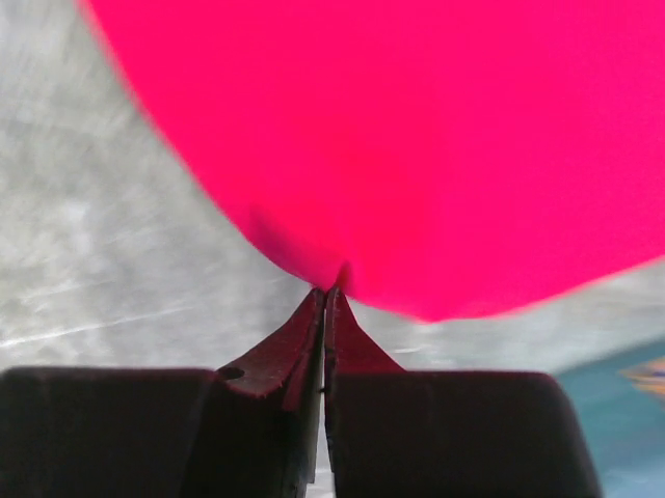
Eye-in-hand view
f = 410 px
Need depth of the spot at <103, 104> from the camera.
Answer: 0.140 metres
nearer the camera? the spot at <87, 217> or the spot at <503, 284>
Answer: the spot at <87, 217>
Do you think the spot at <620, 258> or the spot at <155, 291> is closer to the camera?
Answer: the spot at <155, 291>
Range to the spot at <170, 313>?
Answer: 0.190 metres
From the camera, how far is the spot at <74, 321>?
Answer: 0.179 metres
